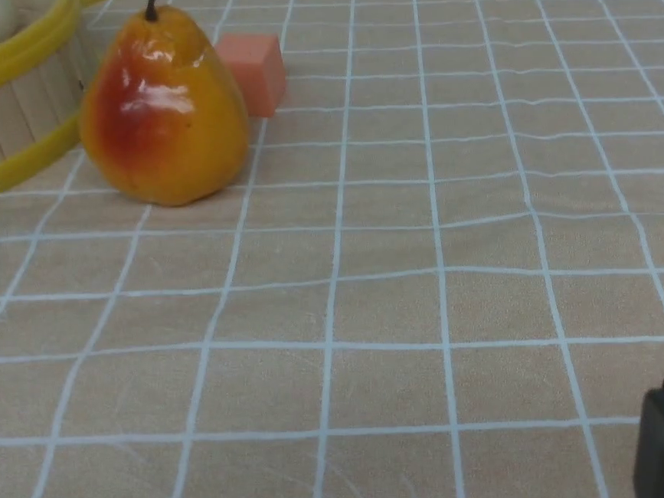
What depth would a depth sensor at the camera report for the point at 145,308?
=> Somewhere near 31.4 centimetres.
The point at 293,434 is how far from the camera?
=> 25.6 centimetres, roughly.
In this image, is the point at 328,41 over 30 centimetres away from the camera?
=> yes
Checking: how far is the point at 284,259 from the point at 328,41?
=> approx 23.4 centimetres
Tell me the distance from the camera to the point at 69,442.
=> Close to 26.3 centimetres.
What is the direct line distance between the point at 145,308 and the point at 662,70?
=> Approximately 35.0 centimetres.
